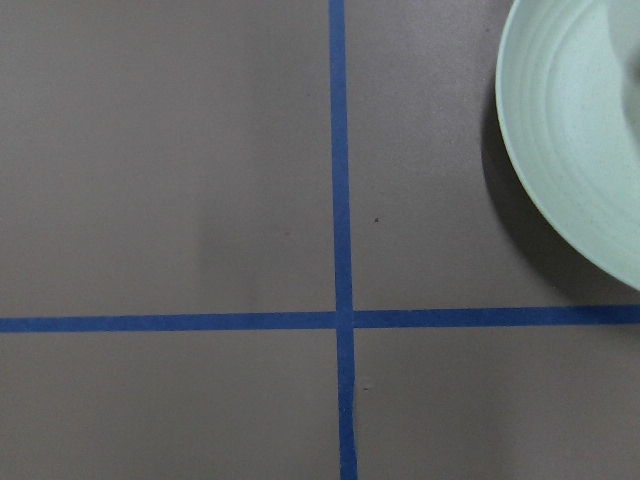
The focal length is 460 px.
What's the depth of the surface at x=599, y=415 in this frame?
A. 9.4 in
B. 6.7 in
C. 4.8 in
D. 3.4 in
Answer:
A.
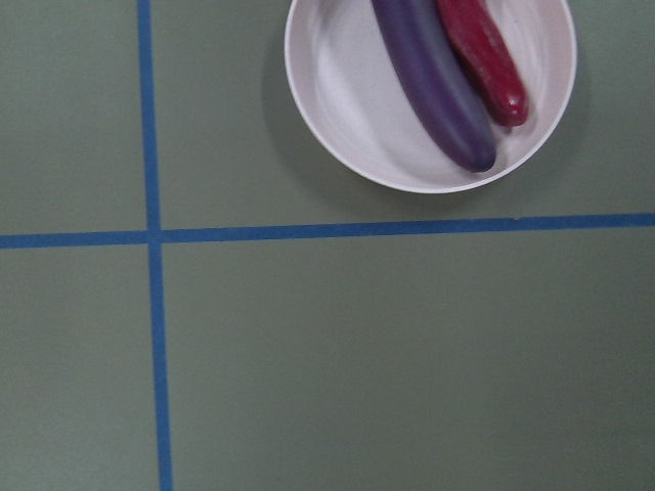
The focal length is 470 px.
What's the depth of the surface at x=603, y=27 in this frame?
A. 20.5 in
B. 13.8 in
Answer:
B.
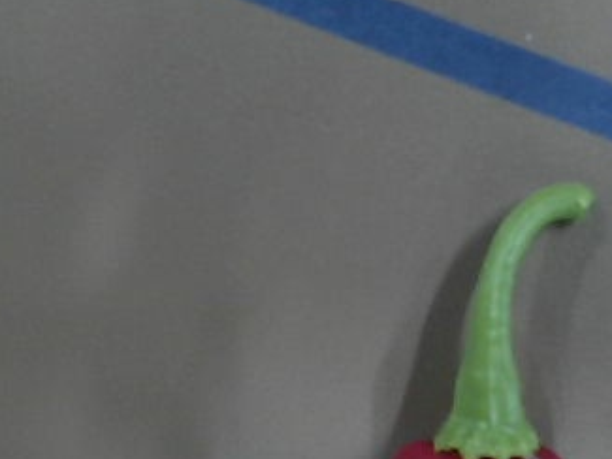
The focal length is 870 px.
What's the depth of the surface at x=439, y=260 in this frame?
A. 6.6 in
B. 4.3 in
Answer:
A.
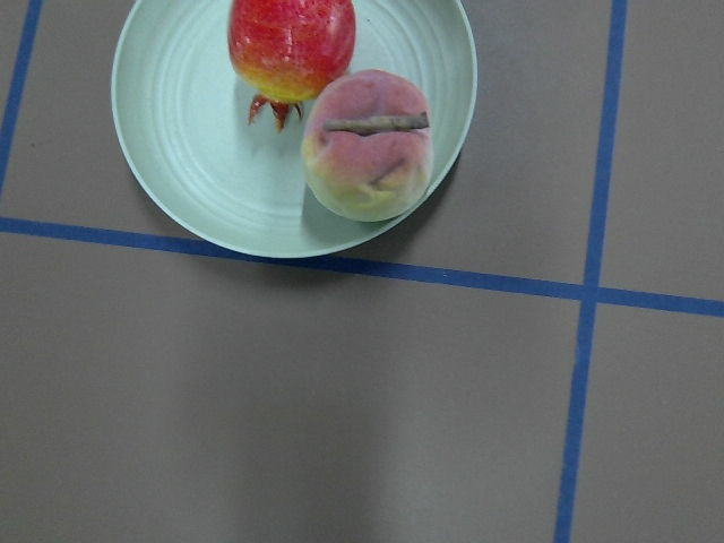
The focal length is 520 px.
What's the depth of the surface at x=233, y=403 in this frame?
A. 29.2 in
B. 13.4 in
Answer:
B.
